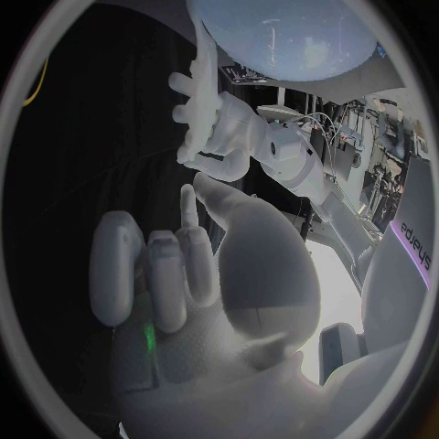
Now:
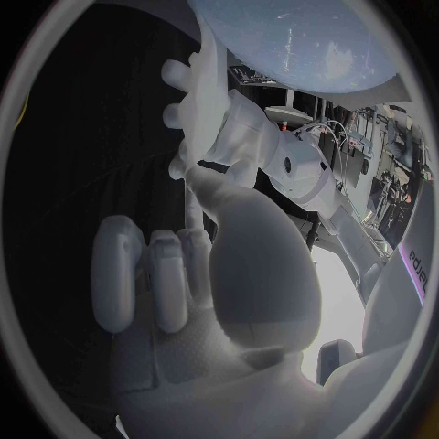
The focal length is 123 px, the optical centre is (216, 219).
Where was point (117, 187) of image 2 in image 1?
[114, 186]
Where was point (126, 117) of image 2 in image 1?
[123, 117]
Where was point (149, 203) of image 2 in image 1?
[146, 202]
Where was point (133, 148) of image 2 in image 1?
[130, 147]
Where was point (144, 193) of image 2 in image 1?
[140, 192]
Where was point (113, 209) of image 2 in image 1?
[111, 208]
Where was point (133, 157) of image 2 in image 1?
[130, 156]
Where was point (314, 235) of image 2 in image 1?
[307, 226]
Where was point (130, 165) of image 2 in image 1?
[127, 164]
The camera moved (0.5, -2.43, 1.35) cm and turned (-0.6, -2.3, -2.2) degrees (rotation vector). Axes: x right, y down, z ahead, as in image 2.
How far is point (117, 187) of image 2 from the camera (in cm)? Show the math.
In image 1: (114, 186)
Lens distortion: too large to triangulate
Depth ≈ 39.7 cm
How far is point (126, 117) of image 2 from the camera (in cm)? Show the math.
In image 1: (123, 117)
Lens distortion: too large to triangulate
Depth ≈ 33.5 cm
